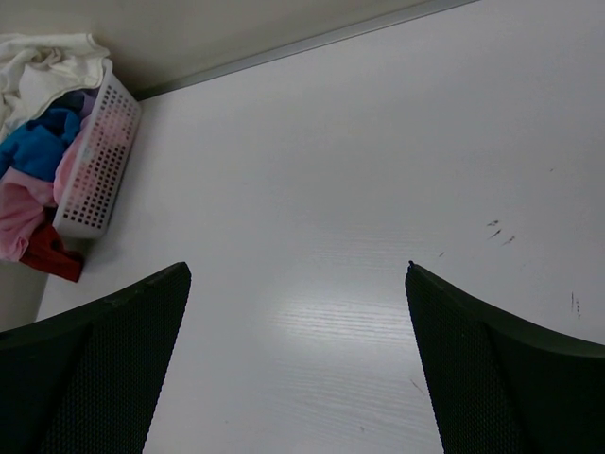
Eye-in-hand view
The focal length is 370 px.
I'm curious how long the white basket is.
Roughly 285 mm
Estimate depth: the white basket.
Roughly 622 mm
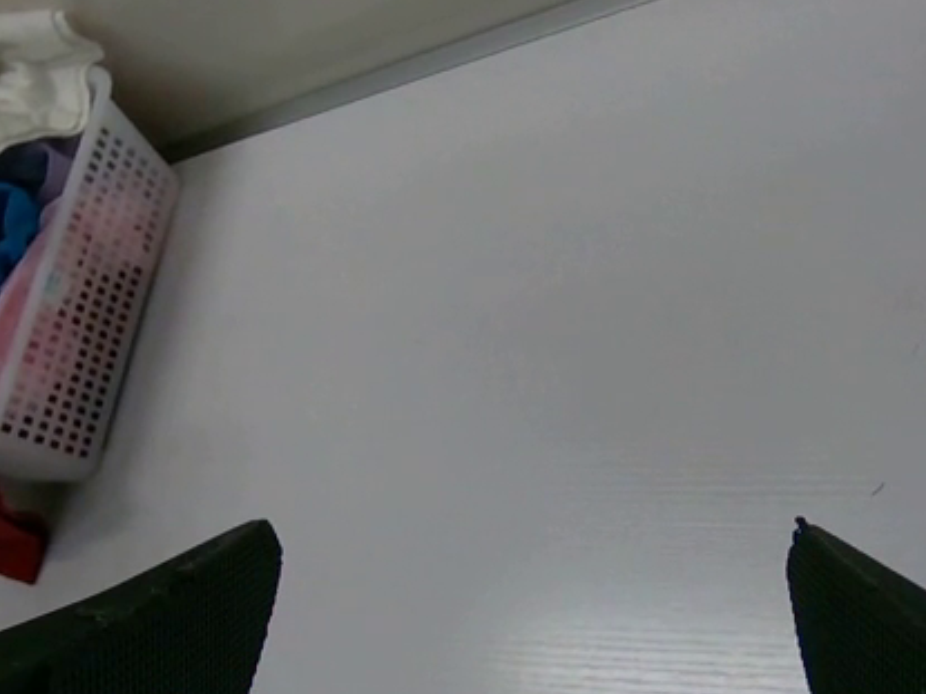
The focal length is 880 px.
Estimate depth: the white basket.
Roughly 635 mm
